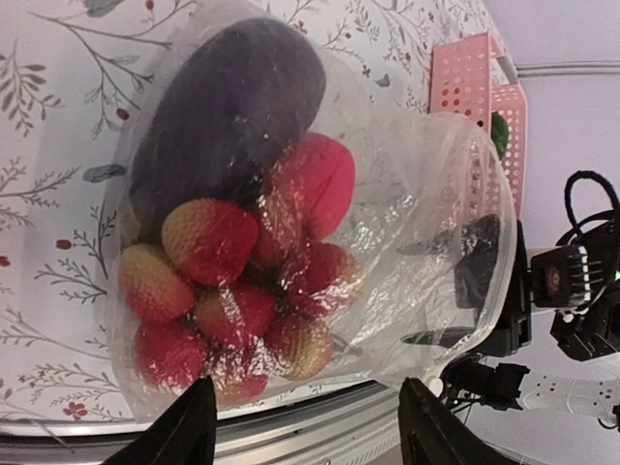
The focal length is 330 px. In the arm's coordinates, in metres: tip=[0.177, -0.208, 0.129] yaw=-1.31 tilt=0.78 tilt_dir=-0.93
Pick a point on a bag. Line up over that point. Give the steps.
Bag: at (300, 290)
Going straight down, the gripper lands at: (226, 336)
Offset right in the image ≈ 0.034 m
Offset up in the image ≈ 0.016 m
Image right, in the arm's axes = (cos(yaw), sin(yaw)) = (cos(-1.31), sin(-1.31)) = (0.258, -0.966)
Image up, in the arm's axes = (-sin(yaw), cos(yaw)) = (0.966, 0.258)
Move = offset right × image right + offset up × image up = 0.034 × (0.258, -0.966) + 0.016 × (0.966, 0.258) = (0.024, -0.029) m
Goal = tip + move = (0.177, -0.208) + (0.024, -0.029) = (0.201, -0.237) m
Distance to move = √(0.024² + (-0.029)²) = 0.038 m
Lined up before the move (within 0.02 m)? 0.038 ≥ 0.02, so no
